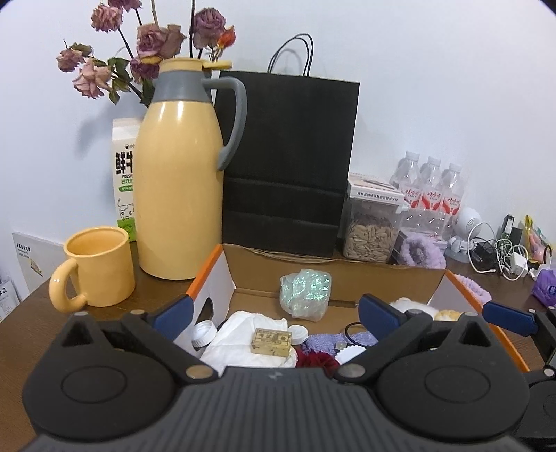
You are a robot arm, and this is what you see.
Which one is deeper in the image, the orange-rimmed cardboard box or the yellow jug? That would be the yellow jug.
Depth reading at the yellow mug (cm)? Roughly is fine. Its depth is about 26 centimetres.
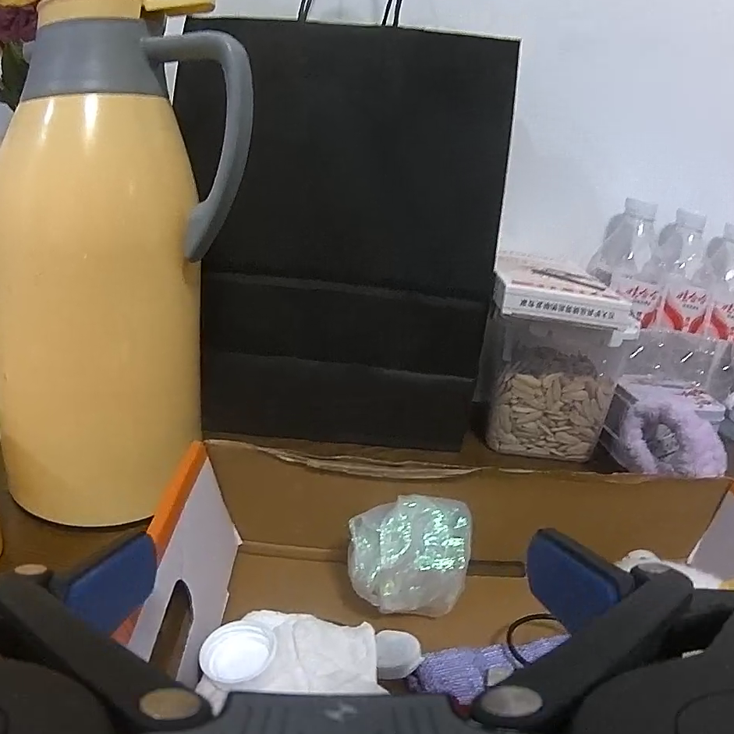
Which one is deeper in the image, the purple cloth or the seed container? That would be the seed container.
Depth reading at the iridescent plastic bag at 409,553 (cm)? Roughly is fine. Its depth is about 27 centimetres.
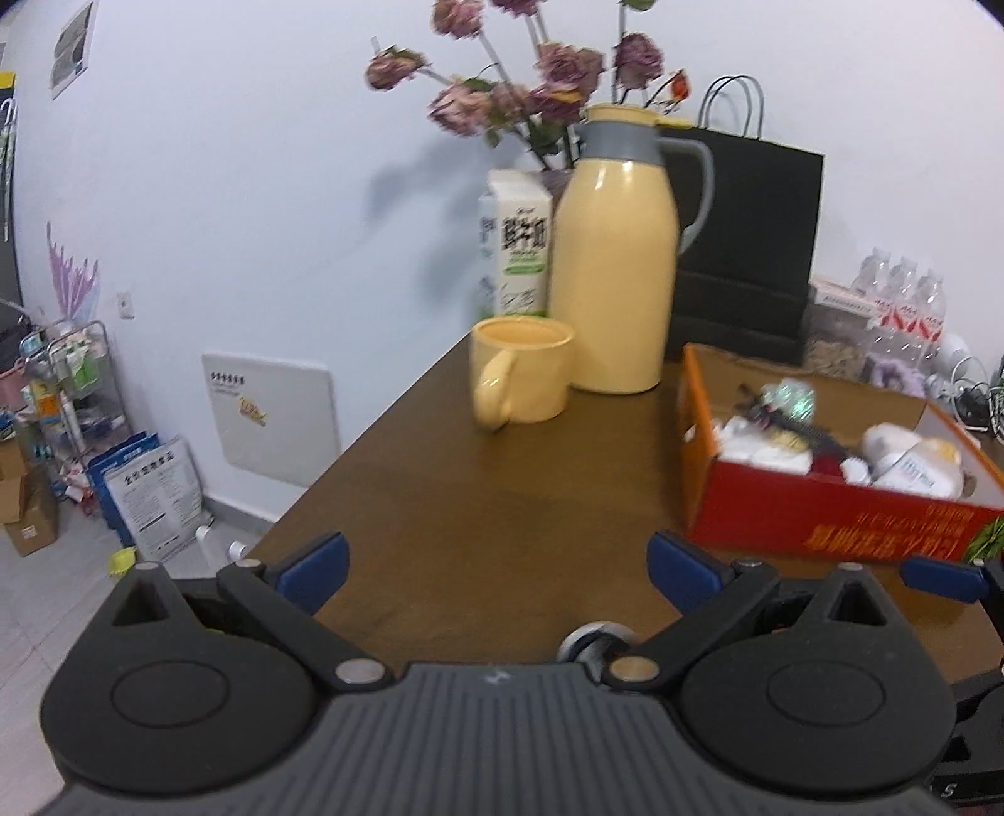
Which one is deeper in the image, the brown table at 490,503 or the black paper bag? That would be the black paper bag.
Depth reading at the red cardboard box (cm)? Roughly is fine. Its depth is about 25 centimetres.
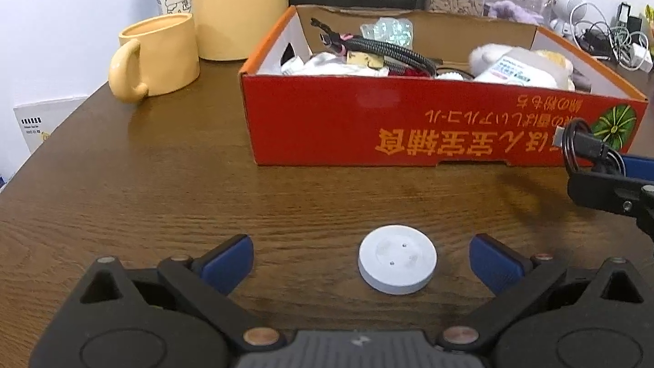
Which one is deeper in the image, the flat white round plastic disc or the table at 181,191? That would be the table.
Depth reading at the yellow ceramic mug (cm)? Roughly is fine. Its depth is about 32 centimetres.
